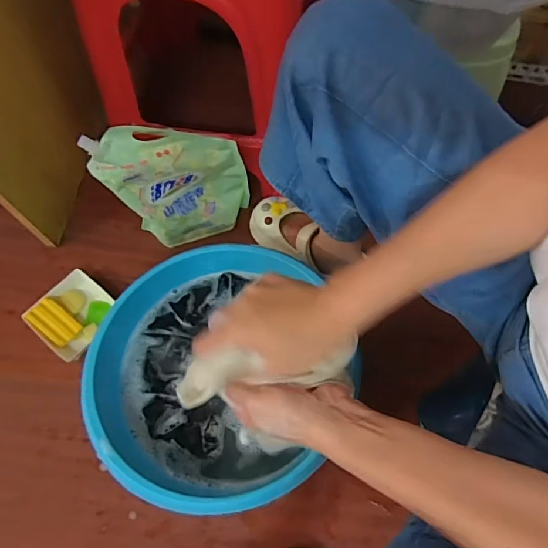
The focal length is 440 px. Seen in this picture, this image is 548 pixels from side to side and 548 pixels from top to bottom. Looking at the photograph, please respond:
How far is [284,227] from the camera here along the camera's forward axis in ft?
2.580

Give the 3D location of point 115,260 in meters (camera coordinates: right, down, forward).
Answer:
(-0.292, -0.023, 0.839)

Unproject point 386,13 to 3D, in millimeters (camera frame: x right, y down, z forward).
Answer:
(104, -238, 404)

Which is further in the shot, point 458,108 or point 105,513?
point 105,513

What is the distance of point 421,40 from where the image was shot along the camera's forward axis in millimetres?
404

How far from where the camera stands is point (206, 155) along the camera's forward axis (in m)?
0.686

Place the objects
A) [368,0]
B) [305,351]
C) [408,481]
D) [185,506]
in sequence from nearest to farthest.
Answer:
1. [408,481]
2. [305,351]
3. [368,0]
4. [185,506]

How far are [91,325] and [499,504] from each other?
0.682m

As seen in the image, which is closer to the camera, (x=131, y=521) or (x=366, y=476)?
(x=366, y=476)

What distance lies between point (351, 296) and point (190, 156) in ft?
1.418

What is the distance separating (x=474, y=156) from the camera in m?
0.395

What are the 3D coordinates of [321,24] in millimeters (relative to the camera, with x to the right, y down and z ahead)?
(43, -218, 391)

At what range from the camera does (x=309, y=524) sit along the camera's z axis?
0.677 meters

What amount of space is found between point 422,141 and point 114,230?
638 mm

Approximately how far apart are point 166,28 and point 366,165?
0.790m

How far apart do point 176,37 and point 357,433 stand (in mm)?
990

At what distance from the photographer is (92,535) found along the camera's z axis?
658 millimetres

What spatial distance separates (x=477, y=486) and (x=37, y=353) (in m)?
0.725

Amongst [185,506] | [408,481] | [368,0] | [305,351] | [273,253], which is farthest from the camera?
[273,253]

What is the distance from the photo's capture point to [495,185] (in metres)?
0.305

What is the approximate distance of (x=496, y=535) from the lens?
27.5 centimetres

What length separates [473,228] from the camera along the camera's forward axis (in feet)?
1.039

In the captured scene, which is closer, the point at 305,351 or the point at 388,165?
the point at 305,351
